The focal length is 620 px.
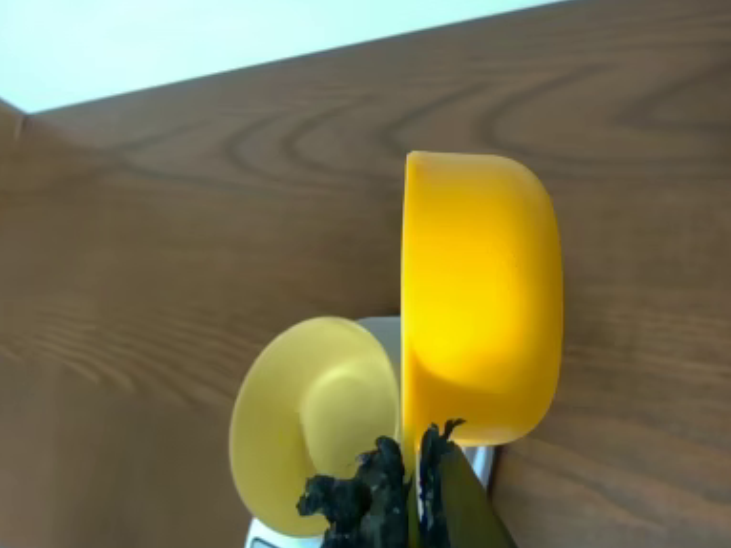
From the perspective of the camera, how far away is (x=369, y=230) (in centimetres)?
48.1

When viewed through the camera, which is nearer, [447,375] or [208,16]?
[447,375]

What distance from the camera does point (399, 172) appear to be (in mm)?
483

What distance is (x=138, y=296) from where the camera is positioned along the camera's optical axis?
2.044ft

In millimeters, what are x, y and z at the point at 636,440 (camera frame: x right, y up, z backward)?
(144, -88, -320)

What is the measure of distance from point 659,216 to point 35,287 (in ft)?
2.27

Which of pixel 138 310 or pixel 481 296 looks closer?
pixel 481 296

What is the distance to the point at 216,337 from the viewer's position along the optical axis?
53.7 centimetres

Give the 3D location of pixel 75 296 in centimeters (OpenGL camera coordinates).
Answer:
(-31.6, -2.5, -69.1)

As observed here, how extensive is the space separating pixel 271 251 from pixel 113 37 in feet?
1.11

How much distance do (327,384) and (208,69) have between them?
0.44 metres

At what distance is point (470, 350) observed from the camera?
0.348 feet

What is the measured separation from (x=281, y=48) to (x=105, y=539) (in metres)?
0.47

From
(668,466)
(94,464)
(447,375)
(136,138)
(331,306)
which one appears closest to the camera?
(447,375)

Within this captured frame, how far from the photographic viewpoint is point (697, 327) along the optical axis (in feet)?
1.06

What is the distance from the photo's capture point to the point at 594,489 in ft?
1.06

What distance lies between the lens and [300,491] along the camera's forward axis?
36.6cm

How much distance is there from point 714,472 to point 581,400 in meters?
0.07

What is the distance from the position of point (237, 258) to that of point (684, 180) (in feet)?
1.20

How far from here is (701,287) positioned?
32.8cm

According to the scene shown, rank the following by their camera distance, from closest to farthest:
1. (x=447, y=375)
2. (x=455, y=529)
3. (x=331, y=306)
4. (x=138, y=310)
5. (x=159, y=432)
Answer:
(x=455, y=529), (x=447, y=375), (x=331, y=306), (x=159, y=432), (x=138, y=310)

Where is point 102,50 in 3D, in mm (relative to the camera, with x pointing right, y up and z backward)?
(-298, 254, -716)

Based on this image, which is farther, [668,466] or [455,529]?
[668,466]
